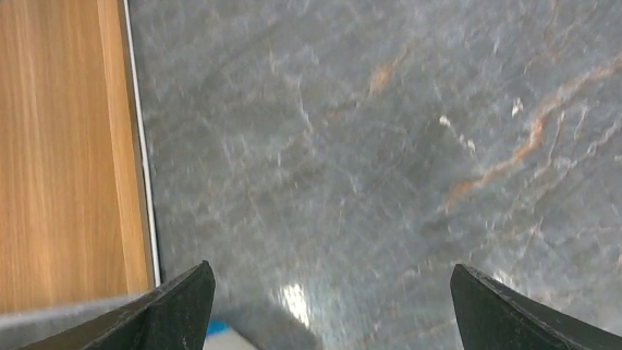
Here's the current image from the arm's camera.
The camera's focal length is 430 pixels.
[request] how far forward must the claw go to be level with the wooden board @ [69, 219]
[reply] 14.7 cm
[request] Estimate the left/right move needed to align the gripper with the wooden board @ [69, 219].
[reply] left 22.1 cm
